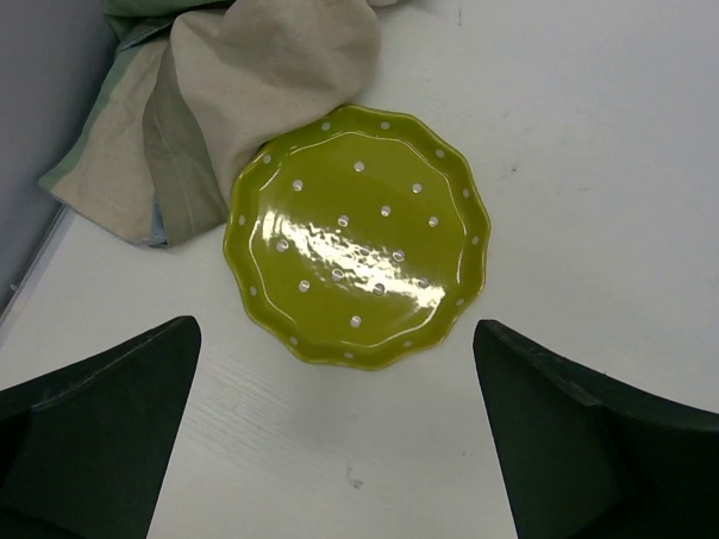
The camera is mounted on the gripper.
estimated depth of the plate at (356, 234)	0.357 m
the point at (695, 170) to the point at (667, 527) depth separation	0.319 m
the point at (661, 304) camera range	0.370 m
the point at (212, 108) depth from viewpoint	0.316 m
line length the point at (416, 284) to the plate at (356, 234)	0.059 m
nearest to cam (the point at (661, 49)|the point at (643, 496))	the point at (643, 496)
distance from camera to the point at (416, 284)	0.356 m
